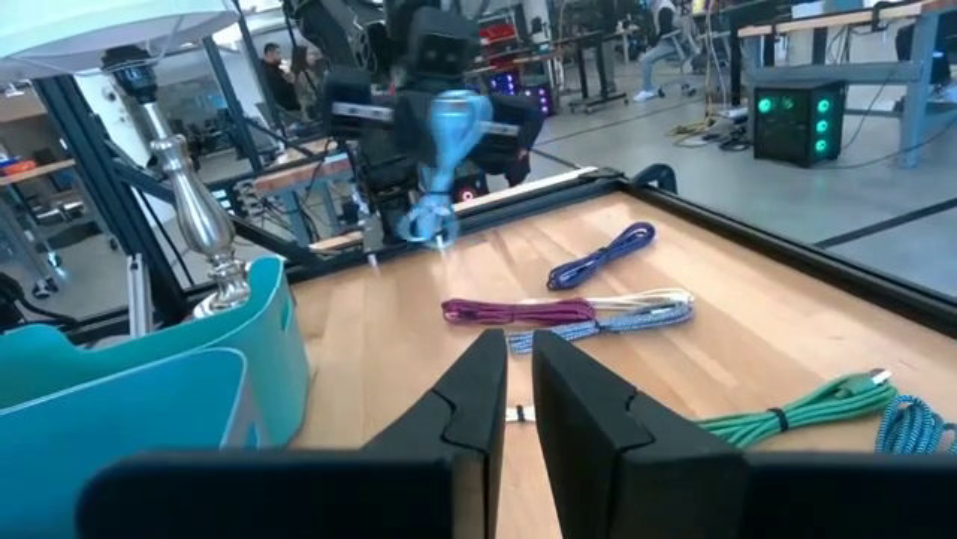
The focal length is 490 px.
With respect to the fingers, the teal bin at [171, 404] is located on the left.
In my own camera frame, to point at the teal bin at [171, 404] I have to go down.
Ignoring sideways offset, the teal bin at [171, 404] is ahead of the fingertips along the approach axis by 16.9 cm.
